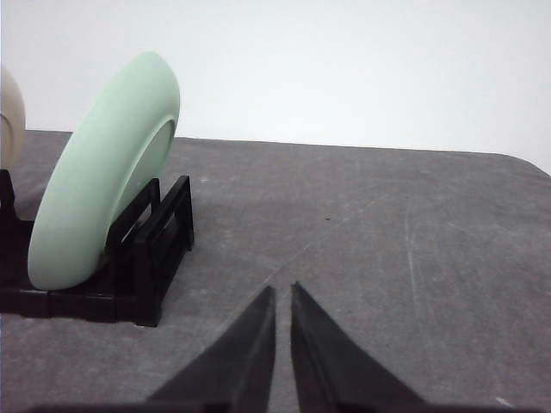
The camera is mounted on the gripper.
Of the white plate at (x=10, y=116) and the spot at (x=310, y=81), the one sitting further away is the spot at (x=310, y=81).
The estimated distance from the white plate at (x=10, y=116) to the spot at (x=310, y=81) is 0.468 m.
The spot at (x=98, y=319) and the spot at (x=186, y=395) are 0.270 m apart.
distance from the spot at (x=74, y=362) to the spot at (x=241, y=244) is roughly 0.185 m
